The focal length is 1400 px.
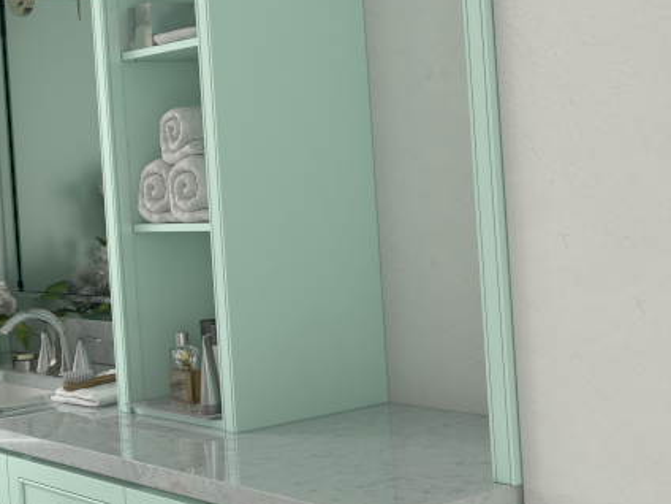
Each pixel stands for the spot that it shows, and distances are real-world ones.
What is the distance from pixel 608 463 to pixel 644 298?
0.93 ft

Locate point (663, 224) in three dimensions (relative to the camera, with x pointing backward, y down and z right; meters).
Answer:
(-2.14, -0.04, 0.50)

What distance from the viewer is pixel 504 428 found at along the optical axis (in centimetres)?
241

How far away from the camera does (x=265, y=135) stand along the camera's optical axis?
3.08 meters

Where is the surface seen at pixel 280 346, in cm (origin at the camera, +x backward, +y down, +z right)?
(-311, 21, -12)

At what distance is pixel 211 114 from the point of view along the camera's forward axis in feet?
9.88

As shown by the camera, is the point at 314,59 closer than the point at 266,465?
No

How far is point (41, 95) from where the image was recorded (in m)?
4.51

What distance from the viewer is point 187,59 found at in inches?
136

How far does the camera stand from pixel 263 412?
3083 millimetres

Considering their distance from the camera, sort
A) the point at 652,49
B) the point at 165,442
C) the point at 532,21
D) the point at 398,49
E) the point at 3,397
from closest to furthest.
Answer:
the point at 652,49, the point at 532,21, the point at 165,442, the point at 398,49, the point at 3,397

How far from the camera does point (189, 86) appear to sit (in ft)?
11.4

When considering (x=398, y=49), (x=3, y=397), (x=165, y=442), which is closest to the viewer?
(x=165, y=442)

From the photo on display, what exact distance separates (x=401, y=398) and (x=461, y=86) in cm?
75

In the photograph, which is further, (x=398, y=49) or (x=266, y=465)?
(x=398, y=49)

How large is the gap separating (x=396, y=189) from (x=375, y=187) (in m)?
0.07

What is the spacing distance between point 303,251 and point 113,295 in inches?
21.3

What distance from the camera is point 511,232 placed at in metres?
2.38

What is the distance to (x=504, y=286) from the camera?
2.39m

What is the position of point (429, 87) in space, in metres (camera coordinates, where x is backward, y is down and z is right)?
(-3.11, -0.37, 0.21)

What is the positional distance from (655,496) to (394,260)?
117 cm

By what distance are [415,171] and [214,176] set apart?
468mm

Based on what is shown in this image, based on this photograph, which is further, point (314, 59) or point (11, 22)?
point (11, 22)
